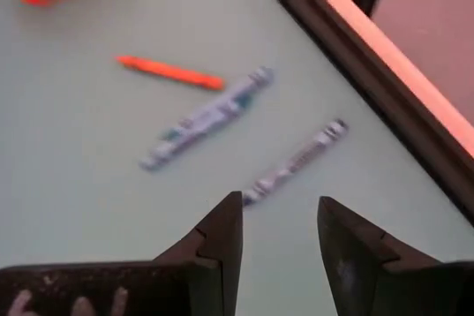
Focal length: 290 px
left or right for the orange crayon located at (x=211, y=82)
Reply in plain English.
To center on the orange crayon located at (x=211, y=82), the arm must translate left.

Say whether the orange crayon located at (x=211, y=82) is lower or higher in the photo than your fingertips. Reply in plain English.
The orange crayon located at (x=211, y=82) is higher in the photo.

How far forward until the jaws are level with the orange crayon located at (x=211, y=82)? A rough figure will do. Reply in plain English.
Looking down the gripper's axis, the fingertips are behind the orange crayon located at (x=211, y=82) by 5 in.

